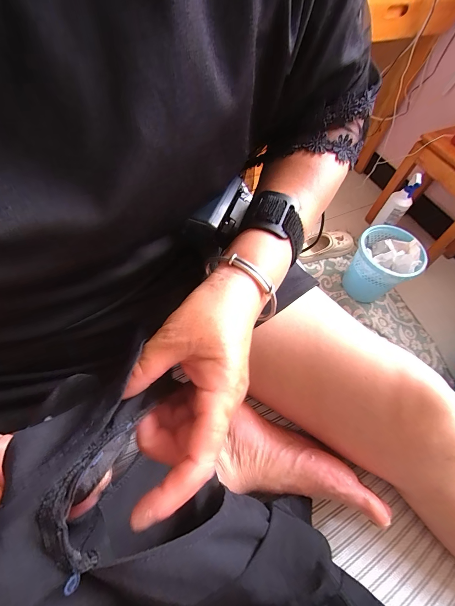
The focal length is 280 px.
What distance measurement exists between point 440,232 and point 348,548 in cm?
148.4

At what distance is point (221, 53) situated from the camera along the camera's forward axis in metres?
0.126

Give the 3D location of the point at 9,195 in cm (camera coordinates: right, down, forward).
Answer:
(-9.0, -4.5, 11.8)

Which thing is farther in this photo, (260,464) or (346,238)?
(346,238)

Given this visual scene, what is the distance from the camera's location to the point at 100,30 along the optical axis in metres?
0.103

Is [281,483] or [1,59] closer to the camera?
[1,59]

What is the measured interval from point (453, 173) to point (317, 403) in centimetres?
120.1

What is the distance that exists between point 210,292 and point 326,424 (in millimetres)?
207

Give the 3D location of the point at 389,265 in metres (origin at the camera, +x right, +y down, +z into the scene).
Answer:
(0.568, -0.130, 0.995)

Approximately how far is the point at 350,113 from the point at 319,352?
0.217 metres

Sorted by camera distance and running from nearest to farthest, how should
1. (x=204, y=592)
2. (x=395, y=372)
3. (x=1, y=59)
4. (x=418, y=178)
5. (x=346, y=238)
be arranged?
(x=1, y=59)
(x=204, y=592)
(x=395, y=372)
(x=418, y=178)
(x=346, y=238)

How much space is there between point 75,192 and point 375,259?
1123 mm

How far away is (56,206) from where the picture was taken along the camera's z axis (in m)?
0.123

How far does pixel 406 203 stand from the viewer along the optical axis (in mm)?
1073

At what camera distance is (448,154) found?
44.76 inches

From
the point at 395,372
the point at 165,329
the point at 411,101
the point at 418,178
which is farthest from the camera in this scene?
the point at 411,101

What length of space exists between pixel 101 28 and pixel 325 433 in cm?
34.5

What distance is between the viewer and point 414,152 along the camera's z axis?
1128mm

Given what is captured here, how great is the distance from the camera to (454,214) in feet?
3.956

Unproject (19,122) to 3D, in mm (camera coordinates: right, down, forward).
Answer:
(-81, -70, 111)

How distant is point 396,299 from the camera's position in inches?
45.61

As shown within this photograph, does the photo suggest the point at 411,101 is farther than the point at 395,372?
Yes

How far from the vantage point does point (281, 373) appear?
0.316 meters
